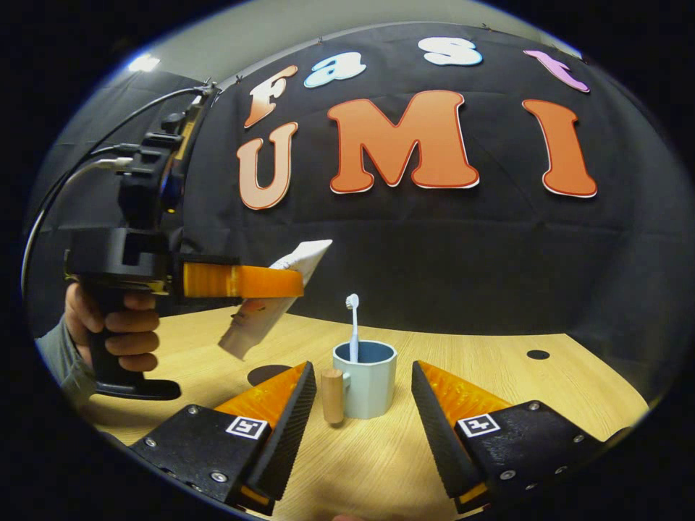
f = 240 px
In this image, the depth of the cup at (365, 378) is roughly 21 cm.
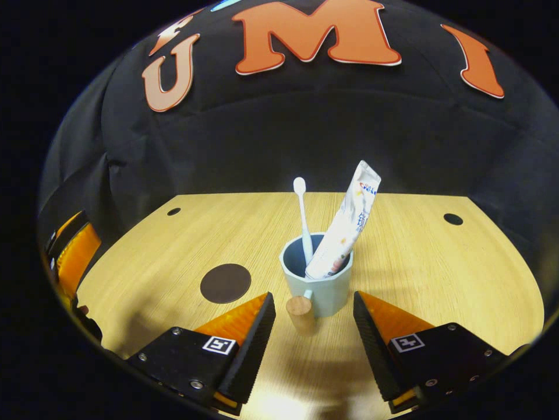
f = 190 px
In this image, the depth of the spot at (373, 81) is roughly 25 cm.
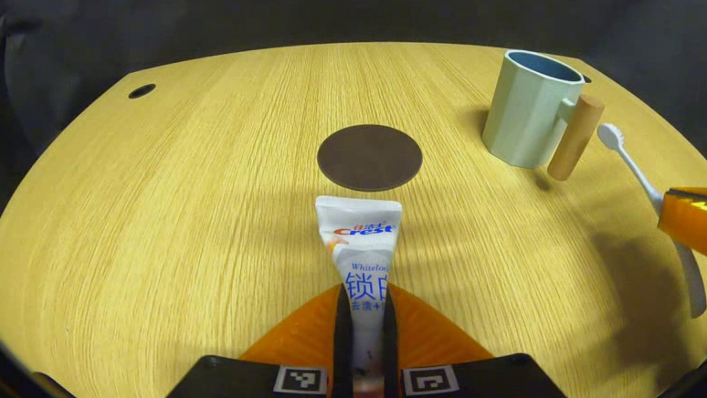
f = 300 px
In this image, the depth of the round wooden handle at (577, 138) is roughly 15 cm.
